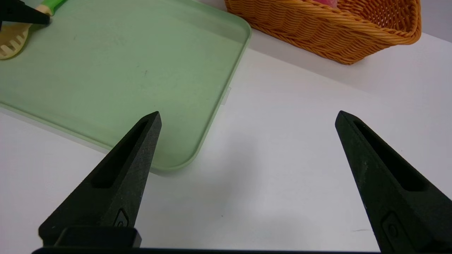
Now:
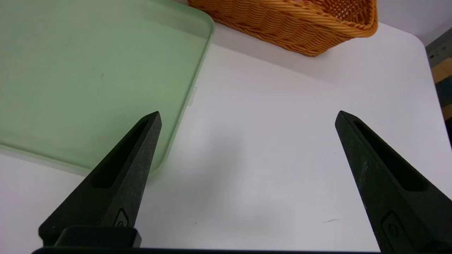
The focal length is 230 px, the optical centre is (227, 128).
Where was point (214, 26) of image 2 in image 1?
[251, 31]
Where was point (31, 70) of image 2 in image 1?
[87, 65]
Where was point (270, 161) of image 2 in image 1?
[299, 163]
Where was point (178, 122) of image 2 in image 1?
[212, 119]
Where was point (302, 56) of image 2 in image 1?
[337, 63]
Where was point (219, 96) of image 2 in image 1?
[252, 98]
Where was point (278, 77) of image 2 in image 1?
[311, 83]
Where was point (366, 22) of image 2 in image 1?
[408, 30]
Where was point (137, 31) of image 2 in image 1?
[179, 34]
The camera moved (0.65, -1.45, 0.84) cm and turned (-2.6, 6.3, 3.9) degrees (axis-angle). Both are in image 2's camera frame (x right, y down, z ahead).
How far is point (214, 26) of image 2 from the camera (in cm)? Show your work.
In image 1: (251, 31)
Lens distortion: small
With the camera's turn undone = (251, 31) rotated by (2.6, -6.3, -3.9) degrees = (219, 18)
Disparity in y = 18 − 26 = -8 px, too small to triangulate
Depth ≈ 33.9 cm
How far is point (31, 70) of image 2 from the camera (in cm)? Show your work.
In image 1: (87, 65)
Lens distortion: small
With the camera's turn undone = (87, 65) rotated by (2.6, -6.3, -3.9) degrees = (43, 60)
Disparity in x = 43 − 31 = 12 px
Pixels from centre = 43 − 227 = -184 px
Depth = (focal length × move right − pixels from centre × move ahead) ÷ disparity = (230 × 0.65 − (-184) × 0.84) ÷ 12 = (149.5 − (-154.56)) ÷ 12 = 304.06 ÷ 12 = 25.3 cm
